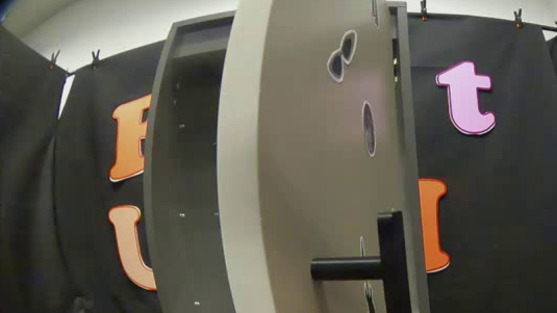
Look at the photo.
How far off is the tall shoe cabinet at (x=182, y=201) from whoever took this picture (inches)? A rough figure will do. roughly 23 in
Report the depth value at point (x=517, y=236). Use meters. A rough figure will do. roughly 0.85 m
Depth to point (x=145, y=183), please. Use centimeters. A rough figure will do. roughly 48 cm
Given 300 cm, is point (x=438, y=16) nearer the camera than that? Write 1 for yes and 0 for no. 1
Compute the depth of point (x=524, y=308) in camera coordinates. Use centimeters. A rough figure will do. roughly 78 cm
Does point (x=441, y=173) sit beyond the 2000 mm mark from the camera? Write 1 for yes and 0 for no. 0
